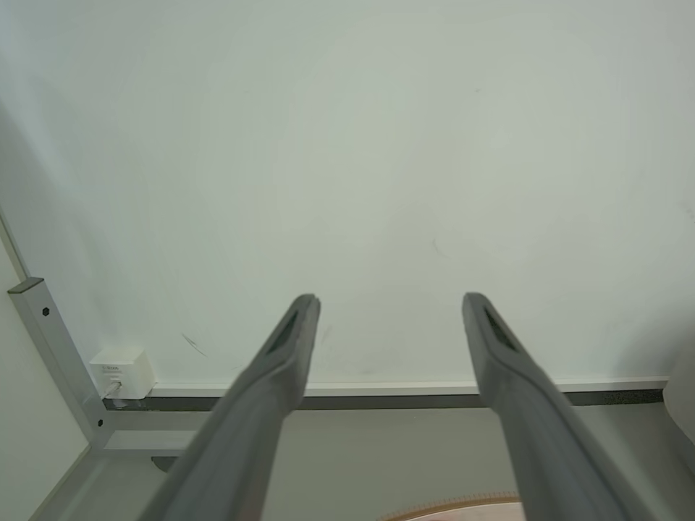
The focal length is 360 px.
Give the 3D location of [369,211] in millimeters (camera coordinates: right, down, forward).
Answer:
(36, -80, 583)

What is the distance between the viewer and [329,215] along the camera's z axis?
0.59m

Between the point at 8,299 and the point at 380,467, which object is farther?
the point at 380,467

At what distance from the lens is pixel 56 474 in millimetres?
544

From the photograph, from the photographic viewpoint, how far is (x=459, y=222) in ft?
1.90

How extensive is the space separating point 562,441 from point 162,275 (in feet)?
2.31

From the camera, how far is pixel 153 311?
689 millimetres

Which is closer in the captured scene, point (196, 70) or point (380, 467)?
point (196, 70)

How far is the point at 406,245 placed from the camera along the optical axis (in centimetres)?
60.2

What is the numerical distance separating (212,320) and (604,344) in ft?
2.53

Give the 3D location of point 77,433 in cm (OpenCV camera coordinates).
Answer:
(-44.3, 28.3, 58.8)

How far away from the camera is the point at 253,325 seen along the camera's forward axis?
68.6 cm

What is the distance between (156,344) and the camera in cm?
71.9

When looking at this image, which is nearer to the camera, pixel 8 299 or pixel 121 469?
pixel 8 299

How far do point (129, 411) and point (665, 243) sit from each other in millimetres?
1073

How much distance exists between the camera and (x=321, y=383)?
73.3 centimetres

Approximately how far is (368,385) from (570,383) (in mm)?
426

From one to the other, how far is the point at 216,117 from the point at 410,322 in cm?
46.9

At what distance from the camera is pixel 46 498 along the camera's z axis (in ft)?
1.73

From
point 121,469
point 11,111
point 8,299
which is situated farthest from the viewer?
point 121,469

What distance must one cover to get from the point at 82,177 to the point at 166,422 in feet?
1.60

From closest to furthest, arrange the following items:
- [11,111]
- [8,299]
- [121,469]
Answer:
[8,299], [11,111], [121,469]

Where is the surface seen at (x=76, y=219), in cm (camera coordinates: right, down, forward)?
(-45.5, -6.8, 62.7)
